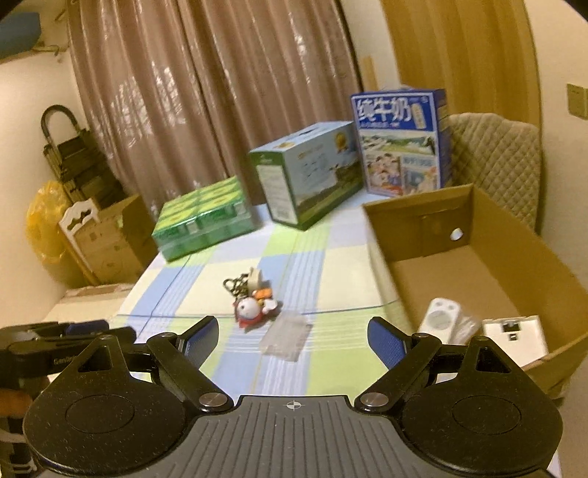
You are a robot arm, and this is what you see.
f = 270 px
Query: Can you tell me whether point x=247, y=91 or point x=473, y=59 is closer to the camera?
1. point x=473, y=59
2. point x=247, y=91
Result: 1. point x=473, y=59
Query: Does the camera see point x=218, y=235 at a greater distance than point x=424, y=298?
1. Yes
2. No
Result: 1. Yes
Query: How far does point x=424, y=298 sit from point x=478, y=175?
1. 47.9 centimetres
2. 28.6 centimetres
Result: 1. 47.9 centimetres
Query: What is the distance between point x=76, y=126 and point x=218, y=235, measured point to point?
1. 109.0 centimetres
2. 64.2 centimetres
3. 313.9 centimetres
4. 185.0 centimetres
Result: 4. 185.0 centimetres
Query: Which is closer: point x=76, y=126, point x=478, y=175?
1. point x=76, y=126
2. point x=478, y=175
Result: 2. point x=478, y=175
